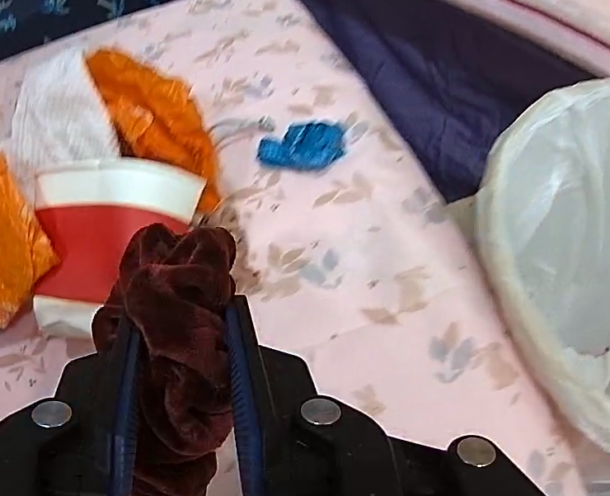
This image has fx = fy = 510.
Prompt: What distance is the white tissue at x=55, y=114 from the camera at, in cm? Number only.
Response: 25.2

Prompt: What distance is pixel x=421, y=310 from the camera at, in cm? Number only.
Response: 24.2

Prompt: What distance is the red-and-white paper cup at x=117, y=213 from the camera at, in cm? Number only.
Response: 21.8

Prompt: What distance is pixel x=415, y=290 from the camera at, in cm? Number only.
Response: 24.9

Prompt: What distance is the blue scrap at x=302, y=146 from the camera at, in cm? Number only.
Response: 29.1

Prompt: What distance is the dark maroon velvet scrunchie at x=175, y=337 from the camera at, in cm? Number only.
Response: 10.4

